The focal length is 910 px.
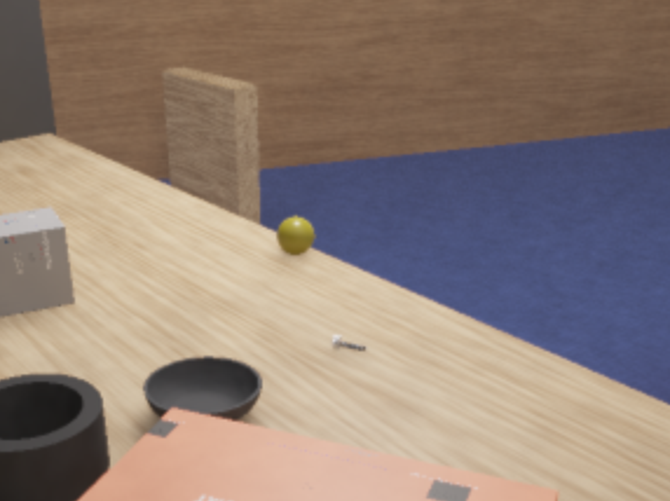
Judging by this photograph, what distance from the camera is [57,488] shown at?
548 millimetres

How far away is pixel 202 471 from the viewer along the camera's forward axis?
51.3 centimetres

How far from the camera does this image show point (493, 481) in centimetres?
51.2

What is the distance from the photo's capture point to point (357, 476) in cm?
51.3

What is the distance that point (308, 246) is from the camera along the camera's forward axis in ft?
3.152

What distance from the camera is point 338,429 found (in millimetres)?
649

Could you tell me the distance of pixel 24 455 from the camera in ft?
1.742

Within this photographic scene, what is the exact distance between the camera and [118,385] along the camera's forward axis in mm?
705
